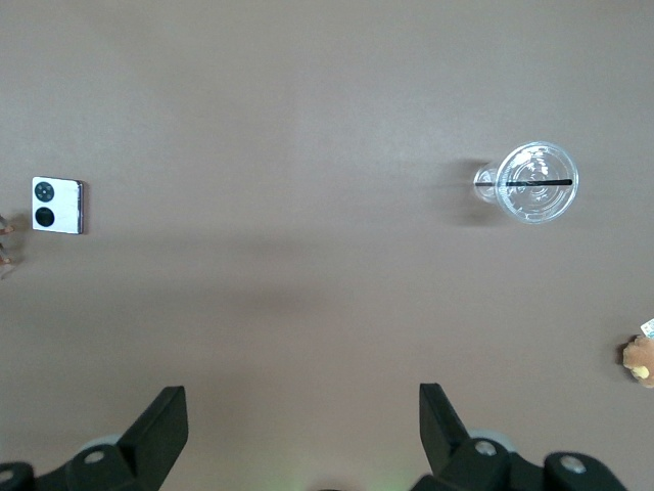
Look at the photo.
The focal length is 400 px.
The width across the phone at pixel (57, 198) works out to 79 millimetres.
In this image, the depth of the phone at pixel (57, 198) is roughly 622 millimetres.
